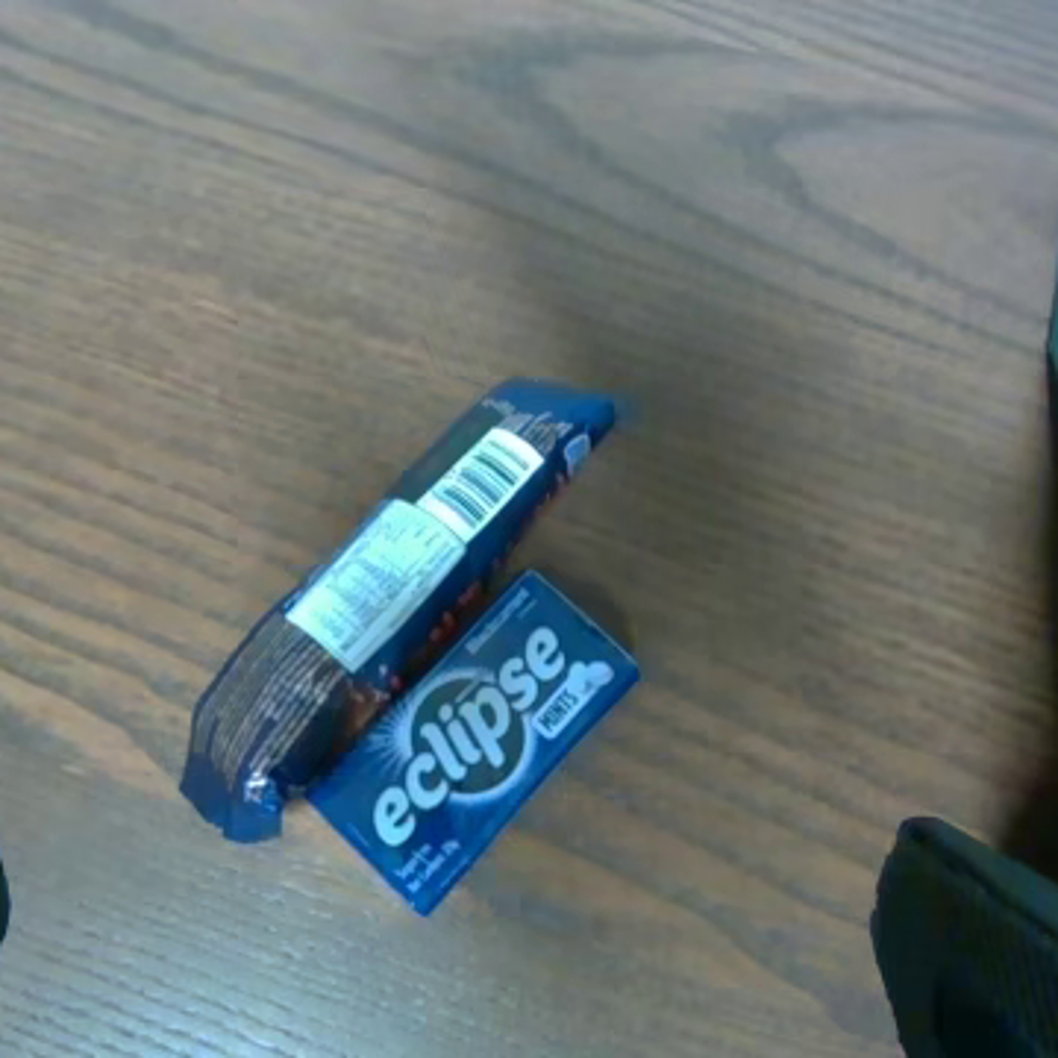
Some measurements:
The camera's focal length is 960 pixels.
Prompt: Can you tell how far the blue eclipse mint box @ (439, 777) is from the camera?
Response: ~21.6 cm.

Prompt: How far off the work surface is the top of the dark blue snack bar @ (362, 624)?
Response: ~2.8 cm.

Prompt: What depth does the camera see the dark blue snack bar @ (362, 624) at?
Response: ~22.5 cm.

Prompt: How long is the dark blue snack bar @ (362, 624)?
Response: ~13.8 cm.

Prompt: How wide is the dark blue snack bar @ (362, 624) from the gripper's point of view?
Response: ~3.4 cm.

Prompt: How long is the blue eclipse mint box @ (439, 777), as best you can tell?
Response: ~7.4 cm.

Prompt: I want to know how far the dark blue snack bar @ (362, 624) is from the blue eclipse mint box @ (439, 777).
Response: ~3.9 cm.

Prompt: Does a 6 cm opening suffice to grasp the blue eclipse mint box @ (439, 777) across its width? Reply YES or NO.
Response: YES.

